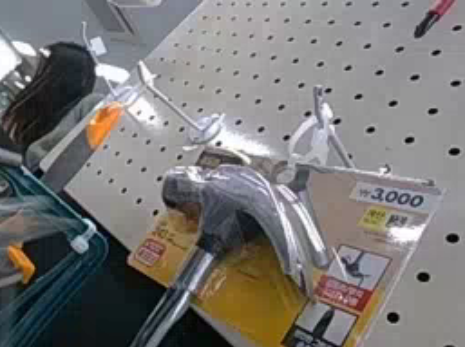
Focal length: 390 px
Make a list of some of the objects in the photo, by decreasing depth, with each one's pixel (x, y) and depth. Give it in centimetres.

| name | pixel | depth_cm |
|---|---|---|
| white pegboard hook | [203, 129] | 39.3 |
| white pegboard hook | [80, 243] | 21.4 |
| white pegboard hook | [326, 138] | 21.0 |

